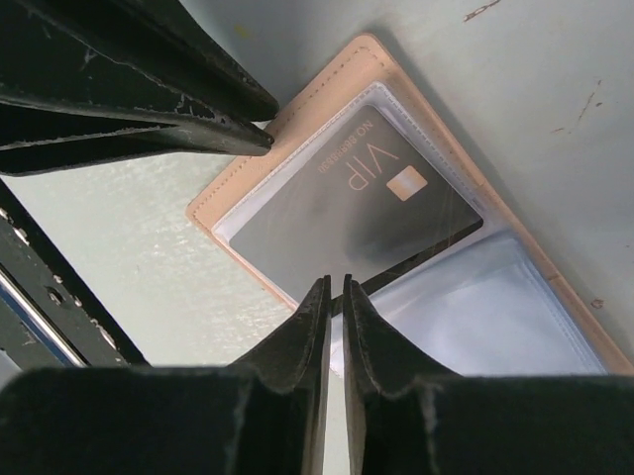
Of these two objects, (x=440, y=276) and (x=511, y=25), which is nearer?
(x=511, y=25)

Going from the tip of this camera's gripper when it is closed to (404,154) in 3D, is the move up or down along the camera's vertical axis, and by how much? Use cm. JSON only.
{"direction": "up", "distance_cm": 4.3}

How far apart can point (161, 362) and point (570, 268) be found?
9.13 inches

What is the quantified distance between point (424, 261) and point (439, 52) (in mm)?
69

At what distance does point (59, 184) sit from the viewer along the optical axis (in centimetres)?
21.1

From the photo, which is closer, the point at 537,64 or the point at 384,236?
the point at 537,64

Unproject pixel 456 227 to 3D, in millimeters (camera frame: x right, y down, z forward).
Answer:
(47, -4, 140)

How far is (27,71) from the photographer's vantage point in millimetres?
75

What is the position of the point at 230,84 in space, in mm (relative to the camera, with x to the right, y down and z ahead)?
(-24, -44, 123)

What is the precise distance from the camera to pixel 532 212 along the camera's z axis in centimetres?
13.4

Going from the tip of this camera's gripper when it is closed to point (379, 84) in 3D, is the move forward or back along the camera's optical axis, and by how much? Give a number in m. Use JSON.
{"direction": "back", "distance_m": 0.023}

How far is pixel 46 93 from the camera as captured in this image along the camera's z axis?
78mm

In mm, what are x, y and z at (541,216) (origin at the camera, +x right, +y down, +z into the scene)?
(73, -7, 134)

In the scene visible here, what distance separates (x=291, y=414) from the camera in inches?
1.74

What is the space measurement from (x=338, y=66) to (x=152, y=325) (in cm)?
18.7

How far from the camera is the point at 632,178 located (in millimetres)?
118

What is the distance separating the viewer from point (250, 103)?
0.132m

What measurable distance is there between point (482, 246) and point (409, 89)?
0.057 m

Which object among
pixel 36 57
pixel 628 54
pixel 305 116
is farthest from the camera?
pixel 305 116

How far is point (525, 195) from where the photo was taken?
0.132 metres

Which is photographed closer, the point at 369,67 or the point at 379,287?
the point at 369,67

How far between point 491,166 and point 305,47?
0.069 metres

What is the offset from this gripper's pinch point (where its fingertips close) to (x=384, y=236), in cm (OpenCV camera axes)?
(1.7, -1.7, 0.1)

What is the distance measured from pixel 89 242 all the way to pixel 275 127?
0.138 m

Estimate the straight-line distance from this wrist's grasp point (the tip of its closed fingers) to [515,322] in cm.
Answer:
6.7

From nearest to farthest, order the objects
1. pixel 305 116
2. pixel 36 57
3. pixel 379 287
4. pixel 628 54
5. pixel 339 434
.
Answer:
pixel 36 57, pixel 628 54, pixel 305 116, pixel 379 287, pixel 339 434

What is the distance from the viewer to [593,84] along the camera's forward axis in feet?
0.361
